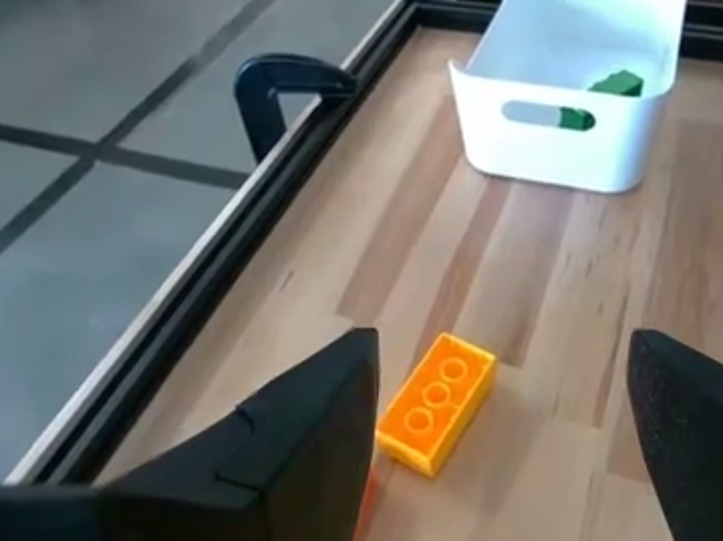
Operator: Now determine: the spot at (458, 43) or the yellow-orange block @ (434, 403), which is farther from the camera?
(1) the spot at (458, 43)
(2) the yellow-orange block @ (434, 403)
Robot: (1) the spot at (458, 43)
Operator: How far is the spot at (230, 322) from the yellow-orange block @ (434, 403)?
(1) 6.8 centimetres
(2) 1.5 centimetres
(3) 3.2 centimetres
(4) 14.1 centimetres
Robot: (4) 14.1 centimetres
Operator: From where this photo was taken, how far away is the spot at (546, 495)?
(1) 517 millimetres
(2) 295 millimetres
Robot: (2) 295 millimetres
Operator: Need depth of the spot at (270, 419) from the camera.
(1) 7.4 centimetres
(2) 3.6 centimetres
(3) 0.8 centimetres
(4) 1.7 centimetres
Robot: (1) 7.4 centimetres
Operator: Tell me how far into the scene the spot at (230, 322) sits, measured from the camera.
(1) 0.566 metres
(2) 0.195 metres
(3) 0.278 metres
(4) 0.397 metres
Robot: (4) 0.397 metres
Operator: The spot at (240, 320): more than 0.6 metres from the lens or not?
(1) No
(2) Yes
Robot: (1) No
